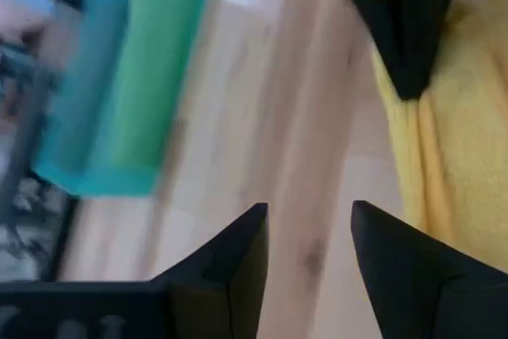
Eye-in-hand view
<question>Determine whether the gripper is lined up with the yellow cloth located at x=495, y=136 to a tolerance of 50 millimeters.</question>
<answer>no</answer>
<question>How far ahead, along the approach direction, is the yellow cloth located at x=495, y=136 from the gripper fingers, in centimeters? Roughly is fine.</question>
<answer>~4 centimeters</answer>
